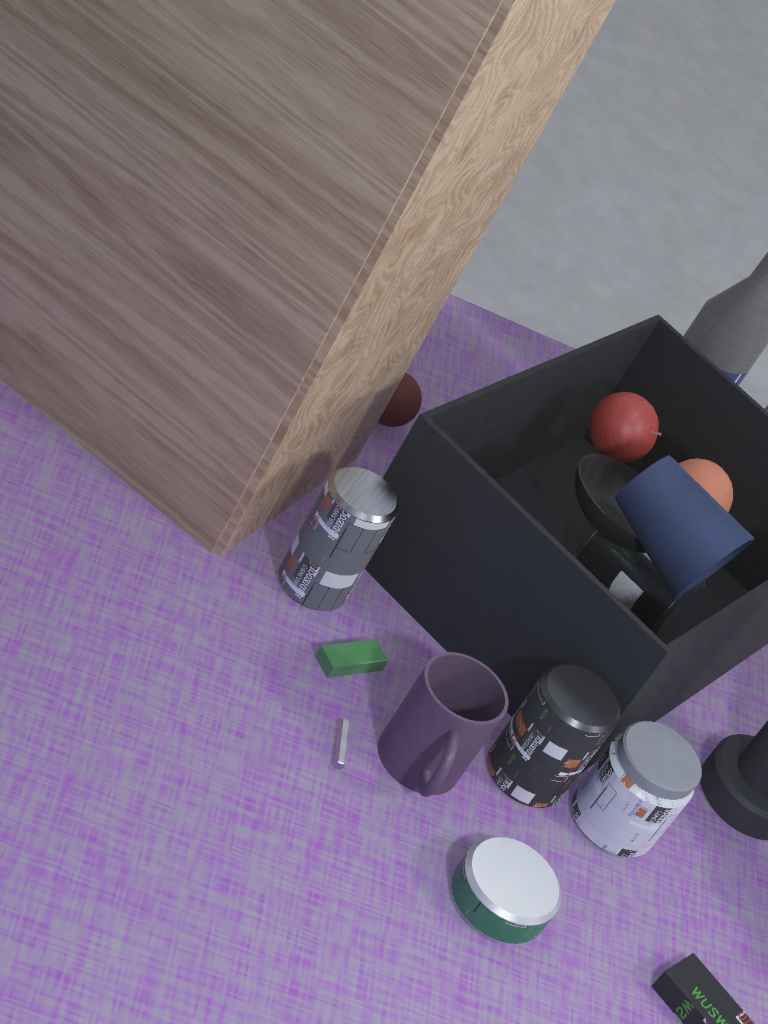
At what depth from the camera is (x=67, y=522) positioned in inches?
70.27

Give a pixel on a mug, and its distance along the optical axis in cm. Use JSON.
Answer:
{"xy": [436, 734], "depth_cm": 168.8}

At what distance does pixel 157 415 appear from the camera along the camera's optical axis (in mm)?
1802

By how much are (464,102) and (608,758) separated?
0.563 meters

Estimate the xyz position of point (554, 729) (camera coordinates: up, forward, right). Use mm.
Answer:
(-178, 1714, 140)

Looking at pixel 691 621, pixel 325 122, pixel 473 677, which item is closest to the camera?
pixel 325 122

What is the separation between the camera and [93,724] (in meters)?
1.635

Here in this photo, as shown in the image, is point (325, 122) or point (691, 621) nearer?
point (325, 122)

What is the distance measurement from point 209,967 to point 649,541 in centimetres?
59.1

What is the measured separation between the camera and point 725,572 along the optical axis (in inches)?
83.98

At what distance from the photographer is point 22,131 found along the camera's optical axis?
5.751 ft

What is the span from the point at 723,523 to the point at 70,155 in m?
0.651

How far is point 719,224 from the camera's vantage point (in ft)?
13.383

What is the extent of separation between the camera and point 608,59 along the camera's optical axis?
4.402 meters

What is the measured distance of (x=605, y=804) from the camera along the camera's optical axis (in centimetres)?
174.7

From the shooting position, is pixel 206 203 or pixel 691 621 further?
pixel 691 621

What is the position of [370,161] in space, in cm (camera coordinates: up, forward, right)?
(26.7, 159.0, -1.0)

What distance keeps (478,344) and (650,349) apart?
21.4cm
